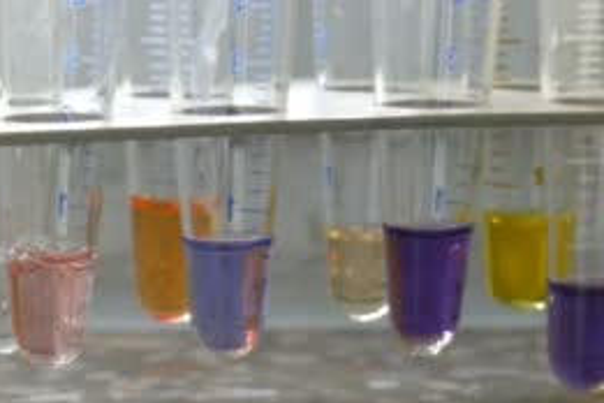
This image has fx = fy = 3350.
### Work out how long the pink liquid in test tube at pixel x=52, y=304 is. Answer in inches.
0.7 inches

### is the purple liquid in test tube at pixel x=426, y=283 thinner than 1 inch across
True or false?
True

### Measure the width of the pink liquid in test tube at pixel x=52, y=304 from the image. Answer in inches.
0.5 inches

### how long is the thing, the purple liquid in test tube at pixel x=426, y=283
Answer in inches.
0.8 inches

